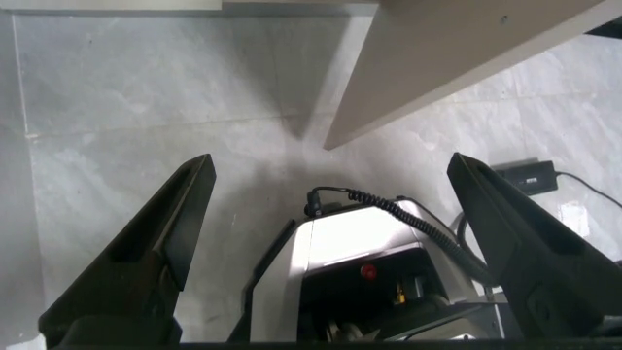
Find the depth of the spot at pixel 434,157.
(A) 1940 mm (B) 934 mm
(B)
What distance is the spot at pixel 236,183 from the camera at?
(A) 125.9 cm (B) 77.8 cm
(B)
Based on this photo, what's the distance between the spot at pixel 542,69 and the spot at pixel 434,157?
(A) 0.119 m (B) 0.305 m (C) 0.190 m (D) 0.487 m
(D)
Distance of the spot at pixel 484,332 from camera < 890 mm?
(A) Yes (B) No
(A)
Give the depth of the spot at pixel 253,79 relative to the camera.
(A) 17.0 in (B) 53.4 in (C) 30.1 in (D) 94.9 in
(C)
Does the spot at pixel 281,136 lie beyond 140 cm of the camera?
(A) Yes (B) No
(B)
